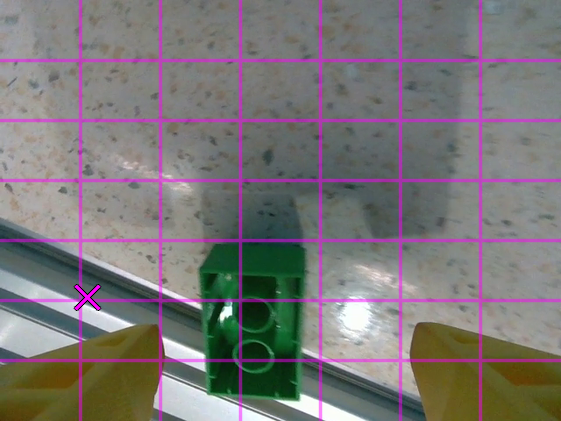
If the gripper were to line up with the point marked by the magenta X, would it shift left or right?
Left
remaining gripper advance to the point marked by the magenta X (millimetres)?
~35 mm
